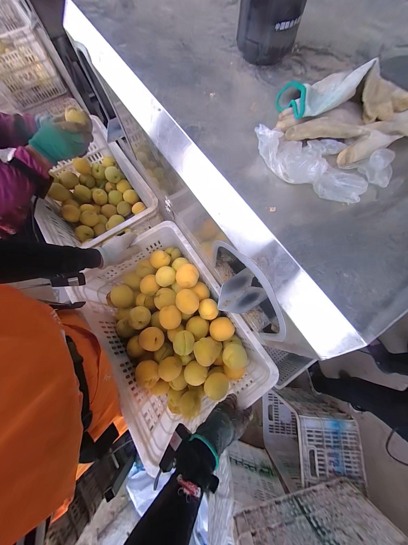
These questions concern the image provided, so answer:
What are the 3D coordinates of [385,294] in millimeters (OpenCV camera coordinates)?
(201, 25, 205)

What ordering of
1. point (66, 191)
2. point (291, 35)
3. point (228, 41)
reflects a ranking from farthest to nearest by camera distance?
point (66, 191)
point (228, 41)
point (291, 35)

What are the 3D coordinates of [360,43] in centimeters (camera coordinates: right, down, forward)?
(29.0, -42.5, 34.3)

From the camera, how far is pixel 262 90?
31.3 cm

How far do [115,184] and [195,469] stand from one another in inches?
39.95

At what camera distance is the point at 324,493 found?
73.8cm

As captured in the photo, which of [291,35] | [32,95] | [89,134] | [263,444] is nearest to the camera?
[291,35]

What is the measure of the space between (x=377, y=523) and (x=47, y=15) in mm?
2084

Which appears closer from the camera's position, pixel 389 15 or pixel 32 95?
pixel 389 15

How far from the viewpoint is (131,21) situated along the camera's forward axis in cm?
36.8

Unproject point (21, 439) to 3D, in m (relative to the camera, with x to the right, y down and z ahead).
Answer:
(-0.170, 0.155, 0.172)

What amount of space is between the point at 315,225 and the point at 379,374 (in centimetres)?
177.2

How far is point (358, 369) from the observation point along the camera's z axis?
145.5 cm

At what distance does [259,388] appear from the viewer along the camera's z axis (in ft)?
1.470

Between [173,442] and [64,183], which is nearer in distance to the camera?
[173,442]

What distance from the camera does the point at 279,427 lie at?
1275mm

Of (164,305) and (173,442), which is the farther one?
(164,305)

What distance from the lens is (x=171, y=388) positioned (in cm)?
57.4

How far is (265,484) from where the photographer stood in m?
0.950

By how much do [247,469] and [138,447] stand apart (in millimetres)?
1054

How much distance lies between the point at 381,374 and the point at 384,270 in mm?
1711

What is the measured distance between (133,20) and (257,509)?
150.4 cm

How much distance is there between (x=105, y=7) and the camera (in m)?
0.384
